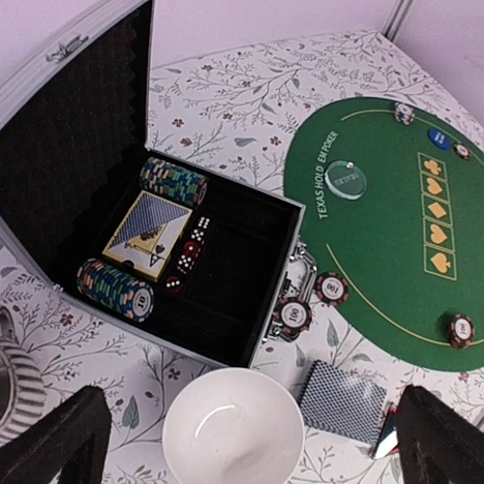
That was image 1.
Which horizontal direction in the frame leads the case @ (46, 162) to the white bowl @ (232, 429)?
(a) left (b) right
(b)
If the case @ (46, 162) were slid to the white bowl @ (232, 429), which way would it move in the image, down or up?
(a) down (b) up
(a)
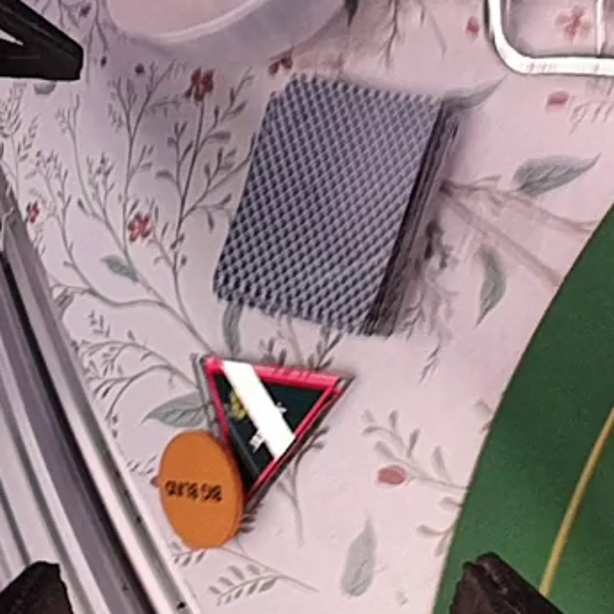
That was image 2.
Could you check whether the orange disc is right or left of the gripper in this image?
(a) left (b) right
(a)
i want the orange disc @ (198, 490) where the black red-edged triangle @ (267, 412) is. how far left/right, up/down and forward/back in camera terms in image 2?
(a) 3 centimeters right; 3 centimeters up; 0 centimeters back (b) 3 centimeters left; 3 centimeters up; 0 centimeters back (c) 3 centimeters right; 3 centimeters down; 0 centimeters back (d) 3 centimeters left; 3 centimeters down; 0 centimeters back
(a)
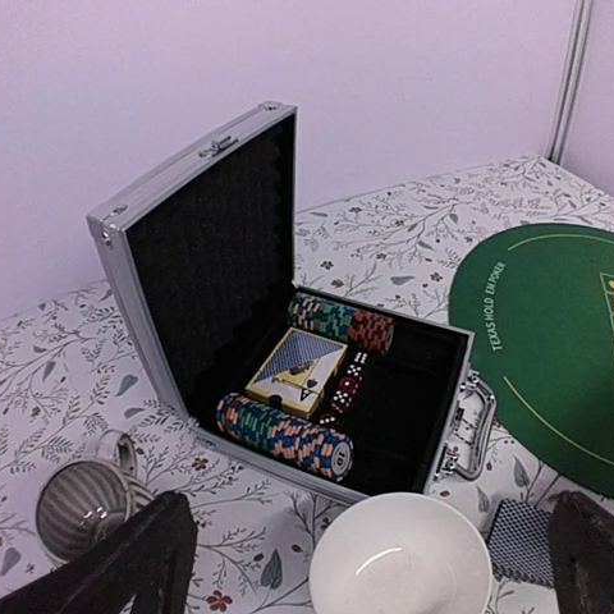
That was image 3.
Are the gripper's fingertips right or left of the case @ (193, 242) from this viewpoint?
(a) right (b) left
(a)
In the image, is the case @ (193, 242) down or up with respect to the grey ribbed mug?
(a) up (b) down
(a)
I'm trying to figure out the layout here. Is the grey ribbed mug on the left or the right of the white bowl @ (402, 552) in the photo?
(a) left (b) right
(a)
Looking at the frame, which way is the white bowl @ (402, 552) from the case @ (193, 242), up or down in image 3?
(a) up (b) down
(b)
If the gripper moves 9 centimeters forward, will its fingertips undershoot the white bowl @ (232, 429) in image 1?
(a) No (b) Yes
(b)
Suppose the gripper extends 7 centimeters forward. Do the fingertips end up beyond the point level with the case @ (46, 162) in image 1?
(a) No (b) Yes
(a)
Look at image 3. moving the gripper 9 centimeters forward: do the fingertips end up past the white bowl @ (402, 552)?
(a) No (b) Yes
(a)
